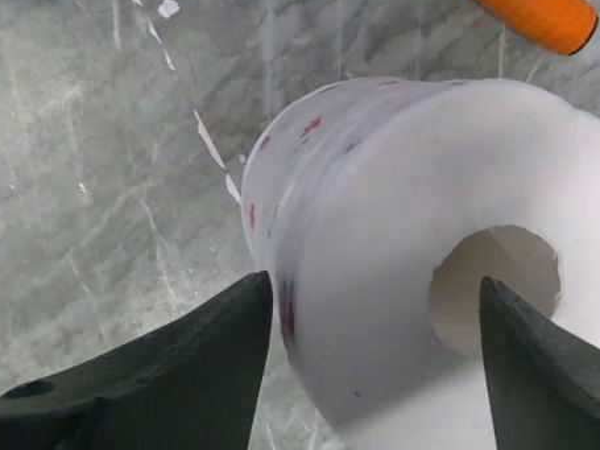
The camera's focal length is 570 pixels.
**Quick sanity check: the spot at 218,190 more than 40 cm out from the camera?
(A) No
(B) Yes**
(A)

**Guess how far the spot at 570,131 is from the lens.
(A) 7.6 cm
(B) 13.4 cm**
(B)

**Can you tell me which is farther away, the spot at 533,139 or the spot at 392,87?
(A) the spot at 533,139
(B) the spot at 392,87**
(B)

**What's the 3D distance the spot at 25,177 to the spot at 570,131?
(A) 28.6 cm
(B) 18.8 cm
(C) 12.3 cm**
(B)

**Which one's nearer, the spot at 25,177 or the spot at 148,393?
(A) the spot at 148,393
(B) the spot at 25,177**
(A)

